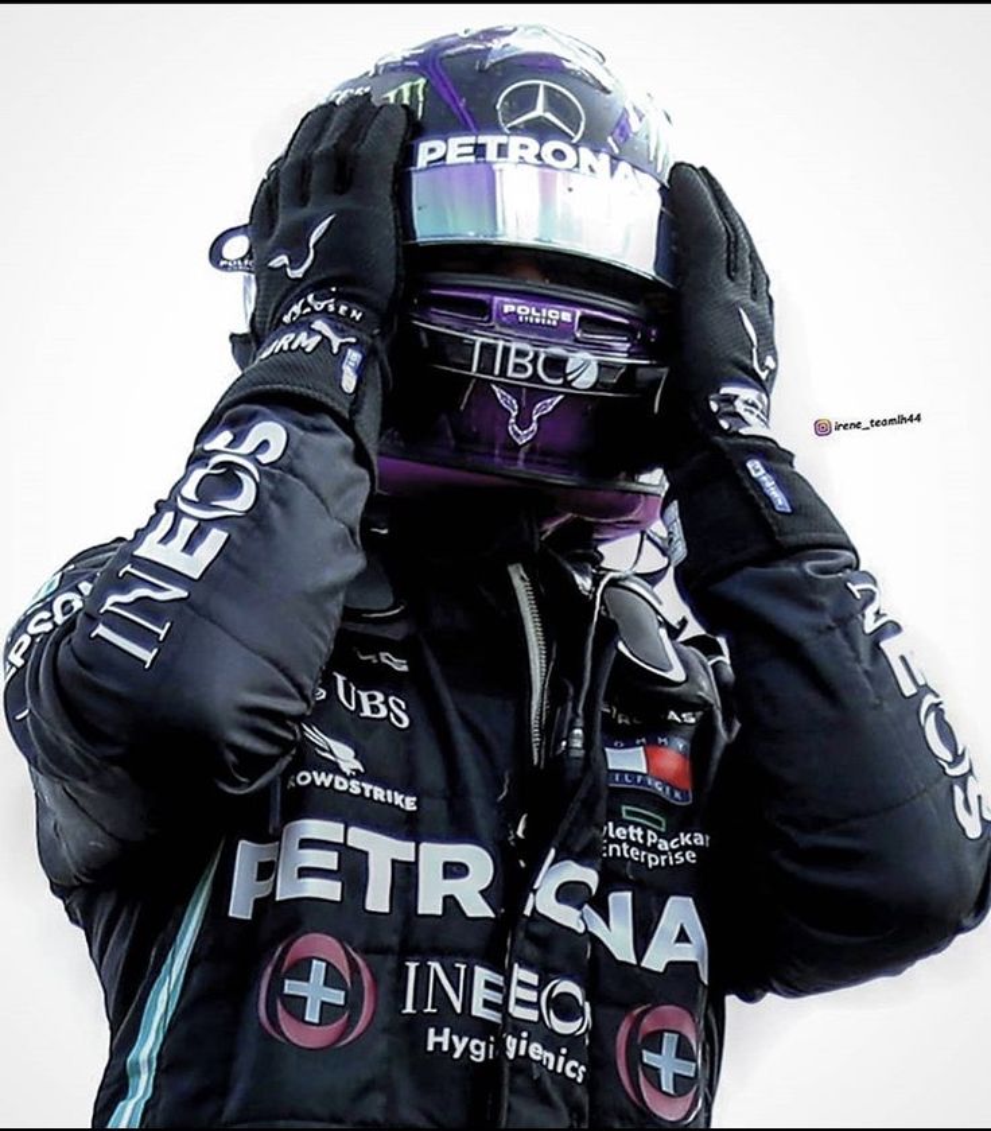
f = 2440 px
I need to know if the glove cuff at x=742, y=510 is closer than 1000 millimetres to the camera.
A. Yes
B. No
B
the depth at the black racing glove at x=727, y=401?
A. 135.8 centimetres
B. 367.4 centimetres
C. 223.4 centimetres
A
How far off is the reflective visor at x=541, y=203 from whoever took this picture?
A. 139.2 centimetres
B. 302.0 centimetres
A
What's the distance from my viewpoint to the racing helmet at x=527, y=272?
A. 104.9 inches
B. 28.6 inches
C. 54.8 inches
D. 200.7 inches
C
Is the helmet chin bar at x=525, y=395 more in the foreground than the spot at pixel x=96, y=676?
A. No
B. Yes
A
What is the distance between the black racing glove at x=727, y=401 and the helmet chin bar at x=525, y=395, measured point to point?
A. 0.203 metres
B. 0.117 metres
B
